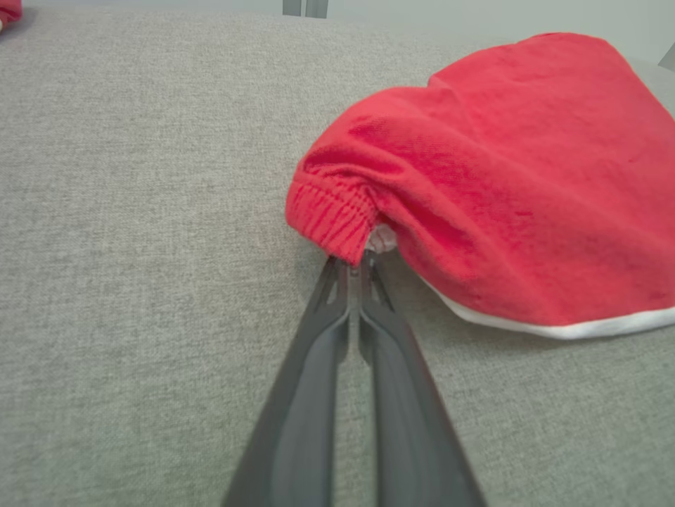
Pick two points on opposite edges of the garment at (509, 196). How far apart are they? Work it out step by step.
Real size ~ 14.6 cm
Edges: (404, 87), (638, 330)
Size in the image = sqrt((638 - 404)**2 + (330 - 87)**2) = 337 px
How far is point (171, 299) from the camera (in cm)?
12.0
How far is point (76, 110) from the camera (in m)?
0.171
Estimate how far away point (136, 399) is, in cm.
10.1
